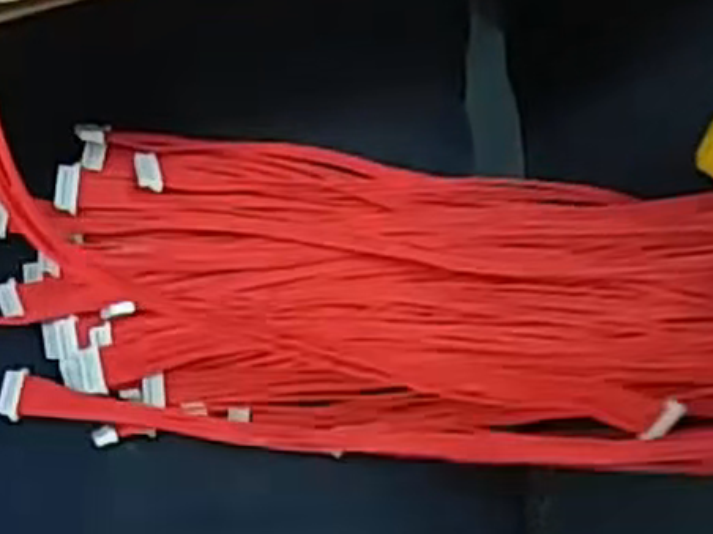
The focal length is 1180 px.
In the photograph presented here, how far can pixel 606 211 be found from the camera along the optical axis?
31.1cm

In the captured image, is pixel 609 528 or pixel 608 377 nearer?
pixel 608 377

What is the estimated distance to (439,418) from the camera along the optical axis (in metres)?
0.312

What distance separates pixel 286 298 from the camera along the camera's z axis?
11.63 inches

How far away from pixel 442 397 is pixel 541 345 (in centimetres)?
2.8

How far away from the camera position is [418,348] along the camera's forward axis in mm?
305

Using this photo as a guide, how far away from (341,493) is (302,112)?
108 millimetres

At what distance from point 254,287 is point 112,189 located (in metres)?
0.043

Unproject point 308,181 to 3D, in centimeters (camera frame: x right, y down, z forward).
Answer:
(-1.3, -2.2, 30.2)

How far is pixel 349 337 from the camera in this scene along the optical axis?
301mm

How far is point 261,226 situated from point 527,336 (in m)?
0.072

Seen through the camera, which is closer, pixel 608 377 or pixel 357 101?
pixel 608 377

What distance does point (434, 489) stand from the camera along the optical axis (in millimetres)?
351

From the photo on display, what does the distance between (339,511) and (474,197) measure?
0.299ft

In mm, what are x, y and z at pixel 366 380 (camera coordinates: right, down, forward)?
(2, 29, 305)

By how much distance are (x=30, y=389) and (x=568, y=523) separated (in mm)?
182

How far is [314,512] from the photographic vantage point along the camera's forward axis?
32.0 cm

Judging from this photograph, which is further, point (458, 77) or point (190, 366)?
point (458, 77)

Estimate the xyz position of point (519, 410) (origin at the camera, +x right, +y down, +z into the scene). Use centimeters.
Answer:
(4.0, 3.6, 31.3)

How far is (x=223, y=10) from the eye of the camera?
0.330 m

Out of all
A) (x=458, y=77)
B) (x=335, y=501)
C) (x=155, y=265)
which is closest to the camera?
(x=155, y=265)

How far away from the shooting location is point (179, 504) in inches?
12.09

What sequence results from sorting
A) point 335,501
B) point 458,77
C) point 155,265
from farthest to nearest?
point 458,77
point 335,501
point 155,265
